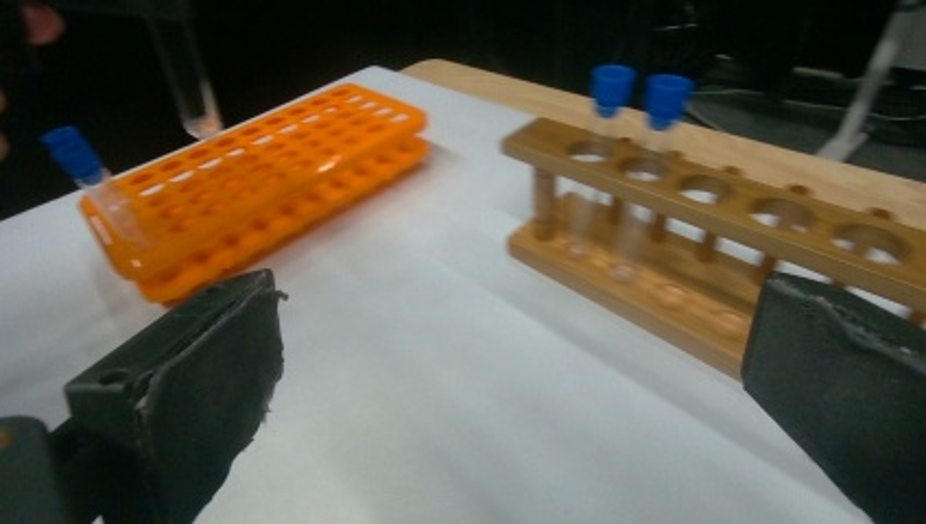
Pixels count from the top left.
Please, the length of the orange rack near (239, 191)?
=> 239 millimeters
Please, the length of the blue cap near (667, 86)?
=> 24 millimeters
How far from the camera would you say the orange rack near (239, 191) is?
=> 328 millimeters
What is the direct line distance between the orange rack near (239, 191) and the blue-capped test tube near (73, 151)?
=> 97 millimeters
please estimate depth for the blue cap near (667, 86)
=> 196 millimeters
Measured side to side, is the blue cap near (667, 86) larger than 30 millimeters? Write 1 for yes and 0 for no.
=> 0
